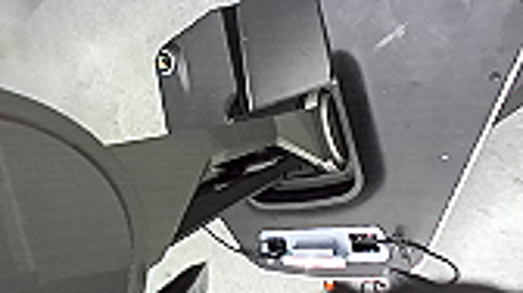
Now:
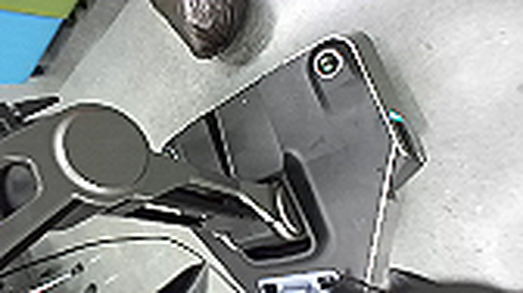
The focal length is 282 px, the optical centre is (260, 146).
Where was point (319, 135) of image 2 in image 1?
[396, 27]
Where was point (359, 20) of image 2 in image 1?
out of view
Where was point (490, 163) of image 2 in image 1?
out of view
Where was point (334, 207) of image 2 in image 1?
[400, 136]
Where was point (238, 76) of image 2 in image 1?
out of view
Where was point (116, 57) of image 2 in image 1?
out of view
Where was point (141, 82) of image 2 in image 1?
out of view
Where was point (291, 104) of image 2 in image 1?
out of view
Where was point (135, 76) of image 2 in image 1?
out of view
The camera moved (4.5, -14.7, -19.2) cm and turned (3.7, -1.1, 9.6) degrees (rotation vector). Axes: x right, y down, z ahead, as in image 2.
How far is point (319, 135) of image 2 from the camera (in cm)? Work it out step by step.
Match in image 1: (396, 27)
Lens distortion: small
Without the rotation = (396, 27) rotated by (-3.7, 1.1, -9.6) degrees = (379, 26)
Shift in y = 26 − 135 = -109 px
Pixels from centre = 26 − 146 = -120 px
Depth = (focal length × move down − pixels from centre × move ahead) / shift = (282 × (-14.7) − (-120) × (-19.2)) / (-109) = (-4145.4 − 2304) / (-109) = -6449.4 / (-109) = 59.2 cm
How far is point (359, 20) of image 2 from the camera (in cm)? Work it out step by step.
Match in image 1: out of view, so can't triangulate
Depth ≈ 76.6 cm
